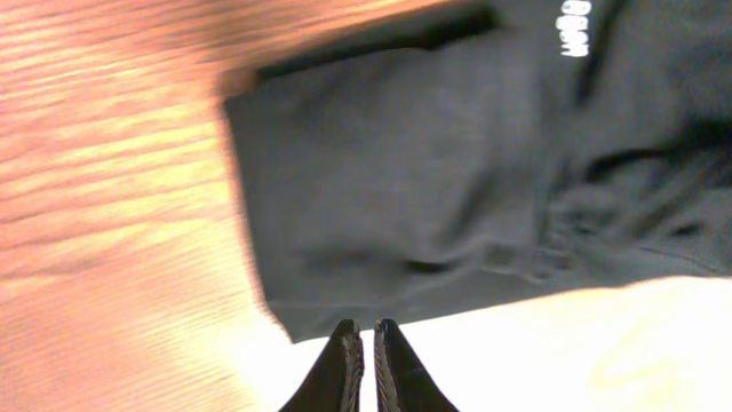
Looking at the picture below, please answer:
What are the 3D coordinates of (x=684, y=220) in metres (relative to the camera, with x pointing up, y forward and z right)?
(-0.009, 0.235, 0.202)

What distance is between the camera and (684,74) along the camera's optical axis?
25.0 cm

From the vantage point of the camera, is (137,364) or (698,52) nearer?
(137,364)

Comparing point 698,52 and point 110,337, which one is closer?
point 110,337

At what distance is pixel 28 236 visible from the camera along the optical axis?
207 millimetres

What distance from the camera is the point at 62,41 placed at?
0.645ft

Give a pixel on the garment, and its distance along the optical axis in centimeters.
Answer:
[458, 172], 21.6 centimeters

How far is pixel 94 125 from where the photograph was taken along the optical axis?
0.205 m

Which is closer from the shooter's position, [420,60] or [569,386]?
[420,60]

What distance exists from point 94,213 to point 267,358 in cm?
13.6

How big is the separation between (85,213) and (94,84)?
7.3 cm

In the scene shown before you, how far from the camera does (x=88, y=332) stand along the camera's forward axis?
22.0 centimetres

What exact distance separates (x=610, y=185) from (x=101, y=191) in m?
0.305

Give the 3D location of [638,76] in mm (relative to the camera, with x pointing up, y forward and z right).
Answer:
(87, 245, 180)

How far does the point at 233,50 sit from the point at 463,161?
0.483 feet

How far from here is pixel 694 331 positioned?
307mm

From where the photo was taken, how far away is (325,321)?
0.241 metres

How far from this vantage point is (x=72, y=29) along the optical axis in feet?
0.645
